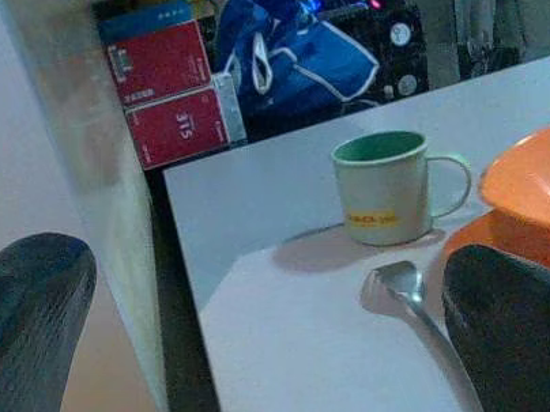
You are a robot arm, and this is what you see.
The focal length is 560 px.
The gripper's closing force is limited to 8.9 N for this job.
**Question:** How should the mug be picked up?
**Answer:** Grip it gently by the handle or around its sides, keeping it upright in case it holds something.

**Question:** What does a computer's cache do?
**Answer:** It keeps recently or often used data close at hand so it can be reached faster.

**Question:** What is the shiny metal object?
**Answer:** It is a metal utensil that looks like a spoon, lying on the table.

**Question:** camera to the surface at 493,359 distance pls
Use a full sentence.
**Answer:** In this image, the depth of the surface at 493,359 is roughly 0.090 metres.

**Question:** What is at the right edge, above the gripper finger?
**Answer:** It is an orange bowl-like dish, partly cut off by the edge of the photo.

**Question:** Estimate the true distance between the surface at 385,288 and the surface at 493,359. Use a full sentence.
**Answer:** From the surface at 385,288 to the surface at 493,359 it is 0.356 metres.

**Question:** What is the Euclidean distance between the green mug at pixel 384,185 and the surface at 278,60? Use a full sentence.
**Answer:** The distance from the green mug at pixel 384,185 to the surface at 278,60 is 0.565 metres.

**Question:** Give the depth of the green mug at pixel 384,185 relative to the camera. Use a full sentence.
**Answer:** The green mug at pixel 384,185 appears at a camera distance of 0.464 metres.

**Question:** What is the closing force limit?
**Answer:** 8.9 N

